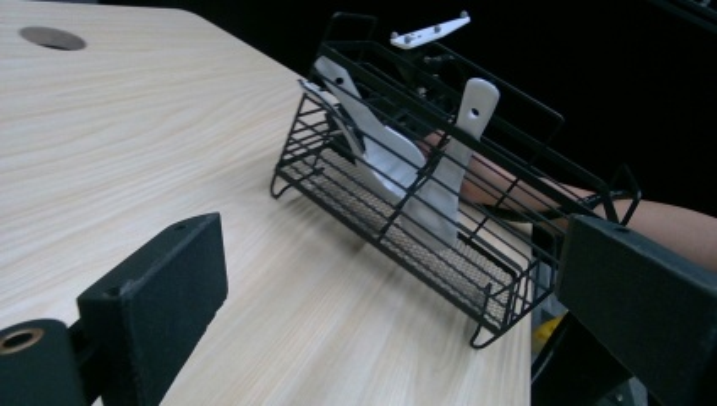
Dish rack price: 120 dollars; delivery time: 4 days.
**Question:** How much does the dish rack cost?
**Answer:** The dish rack costs 120 dollars.

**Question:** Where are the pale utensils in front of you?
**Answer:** They are inside the wire basket.

**Question:** Figure out whether the basket near <423, 178> or the spot at pixel <249, 378> is nearer the camera. Use a full sentence.
**Answer:** For the spot at pixel <249, 378> versus the basket near <423, 178>, closer to the camera is the spot at pixel <249, 378>.

**Question:** Compute the depth of the spot at pixel <293, 80> in camera coordinates. Report lengths in centimeters. Use a full sentence.
**Answer:** The distance from the camera to the spot at pixel <293, 80> is 51.2 cm.

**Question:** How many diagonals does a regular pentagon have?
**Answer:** A regular pentagon has five diagonals.

**Question:** Which object, the spot at pixel <139, 68> or the spot at pixel <406, 356>, has more distance to the camera? Use a full sentence.
**Answer:** Depth comparison of the spot at pixel <139, 68> and the spot at pixel <406, 356>: the farther is the spot at pixel <139, 68>.

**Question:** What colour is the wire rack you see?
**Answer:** Black.

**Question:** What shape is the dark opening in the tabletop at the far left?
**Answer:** It is round, and looks oval from this angle.

**Question:** depth of the spot at pixel <311, 213>
Report lengths in centimeters. Use a full sentence.
**Answer:** The camera is separated from the spot at pixel <311, 213> by 30.4 cm.

